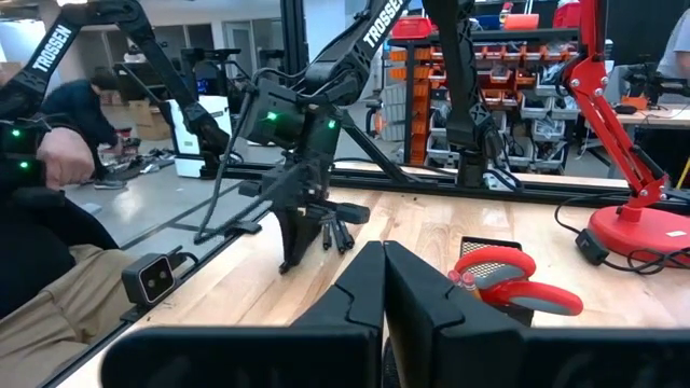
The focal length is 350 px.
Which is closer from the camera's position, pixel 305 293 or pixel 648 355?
pixel 648 355

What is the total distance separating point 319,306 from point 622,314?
0.447 m

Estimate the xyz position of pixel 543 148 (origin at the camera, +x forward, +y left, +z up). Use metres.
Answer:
(2.122, -1.207, 0.299)

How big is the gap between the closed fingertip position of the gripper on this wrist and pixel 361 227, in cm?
47.8

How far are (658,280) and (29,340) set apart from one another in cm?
81.1

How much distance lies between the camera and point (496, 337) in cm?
3.8

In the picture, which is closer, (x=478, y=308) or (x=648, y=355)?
(x=648, y=355)

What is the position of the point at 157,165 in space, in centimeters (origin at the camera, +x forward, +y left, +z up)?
(374.4, 203.1, 34.1)

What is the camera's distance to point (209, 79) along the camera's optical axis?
3.607 m

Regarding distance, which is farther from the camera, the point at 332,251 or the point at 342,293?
the point at 332,251

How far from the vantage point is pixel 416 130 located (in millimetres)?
2614

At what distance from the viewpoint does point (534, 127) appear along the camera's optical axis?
6.823 ft

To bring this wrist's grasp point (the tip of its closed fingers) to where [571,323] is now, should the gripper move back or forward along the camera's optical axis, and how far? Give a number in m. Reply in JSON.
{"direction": "forward", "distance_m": 0.258}

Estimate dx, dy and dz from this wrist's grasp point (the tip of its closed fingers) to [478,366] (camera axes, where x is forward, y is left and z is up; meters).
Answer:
(-0.066, -0.006, -0.003)

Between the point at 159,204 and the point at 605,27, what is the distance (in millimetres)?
3076

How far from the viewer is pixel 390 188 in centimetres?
73.2

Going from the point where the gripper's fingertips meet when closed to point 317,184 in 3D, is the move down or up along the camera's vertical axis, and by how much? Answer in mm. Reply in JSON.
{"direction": "up", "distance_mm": 34}

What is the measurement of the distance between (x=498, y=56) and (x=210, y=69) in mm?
2804

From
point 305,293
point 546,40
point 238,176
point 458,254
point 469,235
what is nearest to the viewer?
point 305,293

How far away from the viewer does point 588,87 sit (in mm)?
423

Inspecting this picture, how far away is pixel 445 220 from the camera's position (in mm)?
601

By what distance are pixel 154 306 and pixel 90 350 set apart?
0.238ft

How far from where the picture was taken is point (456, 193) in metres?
0.693

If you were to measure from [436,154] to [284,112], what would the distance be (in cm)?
210.4

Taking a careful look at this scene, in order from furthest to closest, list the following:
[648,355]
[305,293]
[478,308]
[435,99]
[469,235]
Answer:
[435,99], [469,235], [305,293], [478,308], [648,355]

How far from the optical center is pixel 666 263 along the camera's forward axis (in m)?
0.442

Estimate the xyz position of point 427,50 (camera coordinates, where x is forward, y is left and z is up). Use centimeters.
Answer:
(238.7, -55.5, 100.8)
